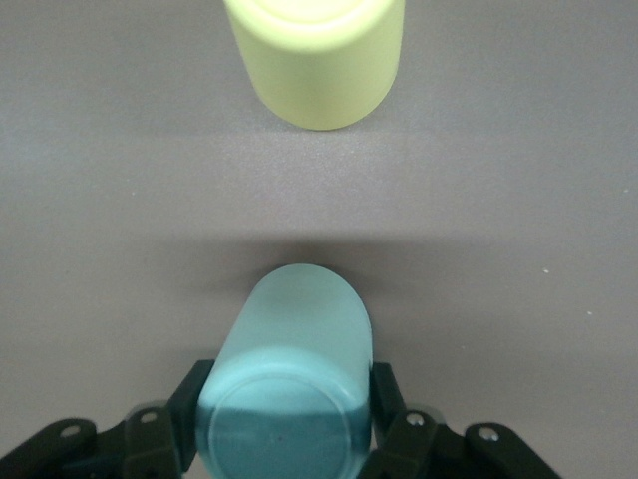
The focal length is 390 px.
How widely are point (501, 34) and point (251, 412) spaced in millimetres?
198

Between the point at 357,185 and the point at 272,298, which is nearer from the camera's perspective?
the point at 272,298

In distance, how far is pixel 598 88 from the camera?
0.605 feet

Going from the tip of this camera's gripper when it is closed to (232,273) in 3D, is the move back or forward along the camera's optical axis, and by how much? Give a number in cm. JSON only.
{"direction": "forward", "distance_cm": 3.9}

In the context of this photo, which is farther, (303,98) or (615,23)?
(615,23)

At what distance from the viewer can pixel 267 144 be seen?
195 mm

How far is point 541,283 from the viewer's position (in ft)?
0.642

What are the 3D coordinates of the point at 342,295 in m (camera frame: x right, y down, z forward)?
(0.010, 0.026, 0.182)

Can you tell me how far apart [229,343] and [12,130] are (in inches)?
6.77

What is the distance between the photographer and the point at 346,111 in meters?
0.168

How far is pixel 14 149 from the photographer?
20.1 centimetres

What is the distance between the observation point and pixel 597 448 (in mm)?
204

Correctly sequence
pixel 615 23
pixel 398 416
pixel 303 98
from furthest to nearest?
pixel 615 23
pixel 303 98
pixel 398 416

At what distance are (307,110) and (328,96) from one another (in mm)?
18

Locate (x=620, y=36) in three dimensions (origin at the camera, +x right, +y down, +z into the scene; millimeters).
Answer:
(142, -97, 182)

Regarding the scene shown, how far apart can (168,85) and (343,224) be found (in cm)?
11.3

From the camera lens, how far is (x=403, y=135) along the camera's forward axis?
0.191 meters

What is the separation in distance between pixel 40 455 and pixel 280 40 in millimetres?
128

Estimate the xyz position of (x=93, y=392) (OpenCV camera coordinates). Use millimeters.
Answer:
(-128, 85, 214)

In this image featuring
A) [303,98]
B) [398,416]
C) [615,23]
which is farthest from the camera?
[615,23]

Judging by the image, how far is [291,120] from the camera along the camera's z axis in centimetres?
18.5

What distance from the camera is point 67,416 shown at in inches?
8.53

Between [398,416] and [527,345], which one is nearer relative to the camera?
[398,416]

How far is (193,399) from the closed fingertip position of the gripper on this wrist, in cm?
4.9

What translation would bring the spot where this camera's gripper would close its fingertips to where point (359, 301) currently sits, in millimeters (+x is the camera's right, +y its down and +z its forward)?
(30, -29, 31)

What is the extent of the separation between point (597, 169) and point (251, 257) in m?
0.179

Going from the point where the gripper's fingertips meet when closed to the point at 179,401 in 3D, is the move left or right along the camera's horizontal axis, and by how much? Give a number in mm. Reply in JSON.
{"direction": "left", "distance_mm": 35}
